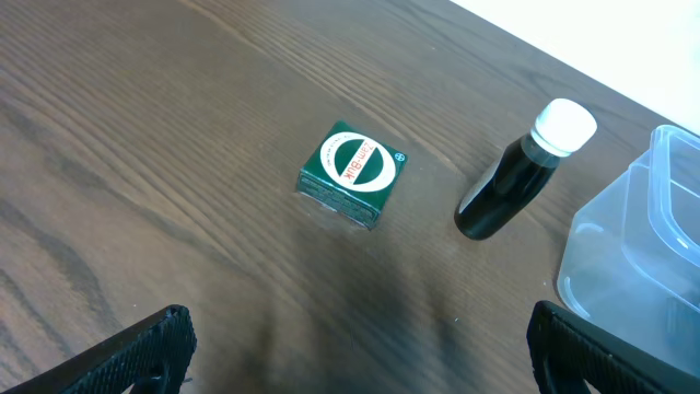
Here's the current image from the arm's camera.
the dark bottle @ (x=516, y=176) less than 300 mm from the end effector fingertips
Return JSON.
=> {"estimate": true}
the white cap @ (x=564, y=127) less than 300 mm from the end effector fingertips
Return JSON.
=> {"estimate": true}
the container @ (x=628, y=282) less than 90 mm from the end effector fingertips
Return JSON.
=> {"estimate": false}
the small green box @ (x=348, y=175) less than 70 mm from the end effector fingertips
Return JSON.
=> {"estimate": false}
